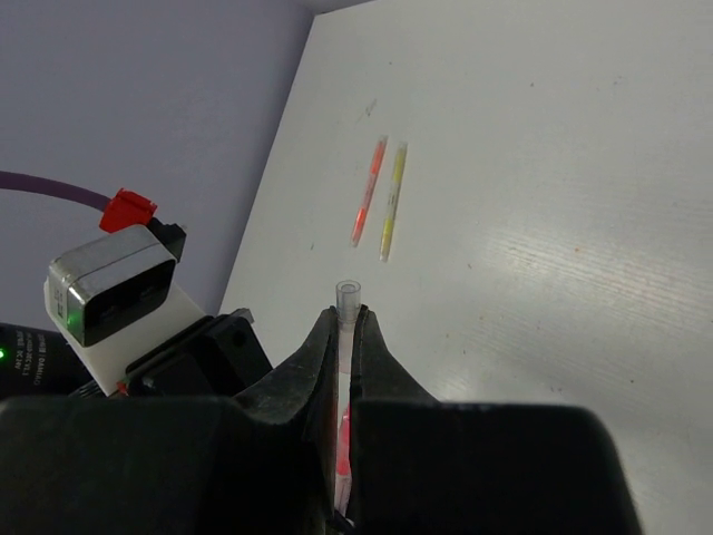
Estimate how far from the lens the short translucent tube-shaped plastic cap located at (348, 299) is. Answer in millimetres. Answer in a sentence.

The z-distance from the camera to the short translucent tube-shaped plastic cap located at (348, 299) is 140 millimetres.

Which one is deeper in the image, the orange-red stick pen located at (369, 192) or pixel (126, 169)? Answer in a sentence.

Of the two, pixel (126, 169) and the orange-red stick pen located at (369, 192), the farther is pixel (126, 169).

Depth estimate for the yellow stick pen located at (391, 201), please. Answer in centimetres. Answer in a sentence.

The yellow stick pen located at (391, 201) lies at roughly 55 centimetres from the camera.

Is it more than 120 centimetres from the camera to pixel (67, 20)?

No

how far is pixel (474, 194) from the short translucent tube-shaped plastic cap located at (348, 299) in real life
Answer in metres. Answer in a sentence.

As the crow flies, the short translucent tube-shaped plastic cap located at (348, 299) to pixel (474, 194) is 0.36 metres.

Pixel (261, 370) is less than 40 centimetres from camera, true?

Yes

